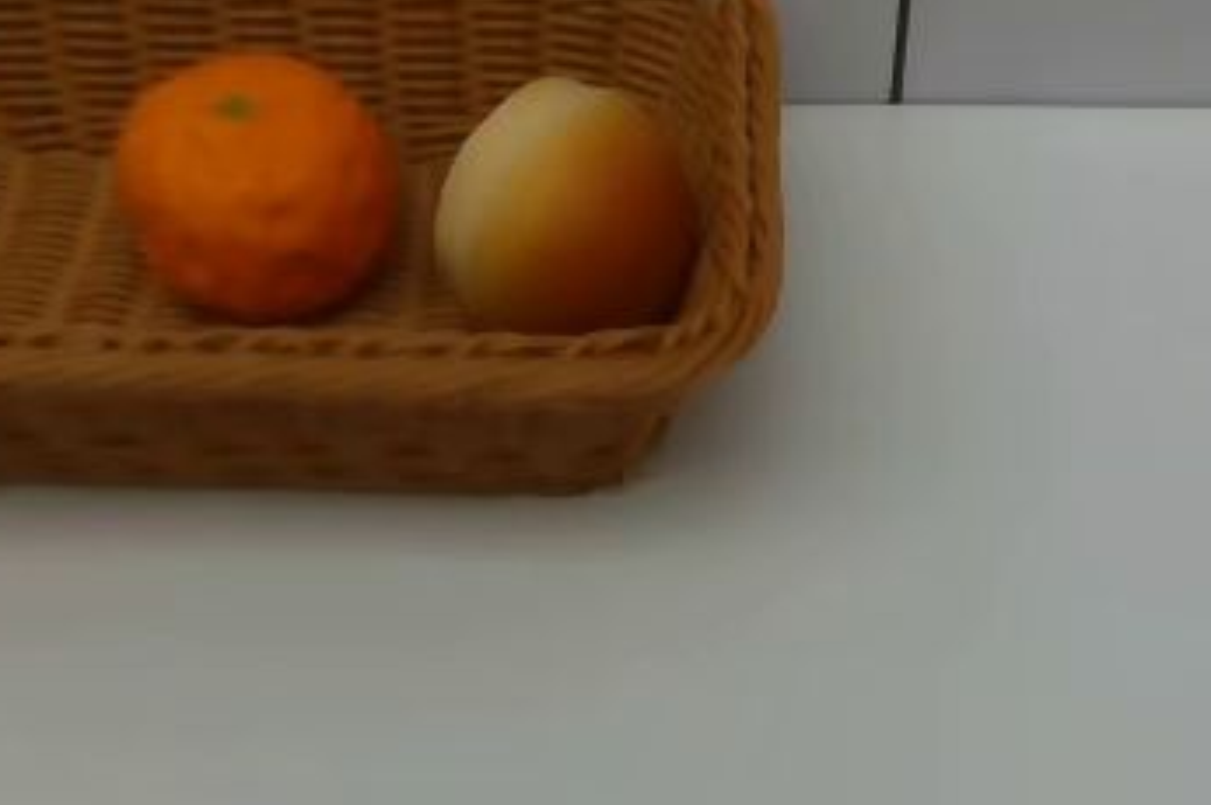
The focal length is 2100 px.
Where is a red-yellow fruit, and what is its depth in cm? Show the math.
Pixel: (565, 208)
Edges: (439, 206), (698, 206)
Apparent size = 698 - 439 = 259 px
Physical size ~ 6.9 cm
Depth = focal length * physical size / apparent size = 2100 * 6.9 / 259 = 55.9 cm
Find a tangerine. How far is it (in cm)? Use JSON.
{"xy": [257, 187], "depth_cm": 55.6}
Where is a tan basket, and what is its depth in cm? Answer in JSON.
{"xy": [169, 379], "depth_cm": 49.4}
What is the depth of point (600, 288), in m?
0.537
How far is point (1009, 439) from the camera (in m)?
0.574
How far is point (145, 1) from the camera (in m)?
0.633
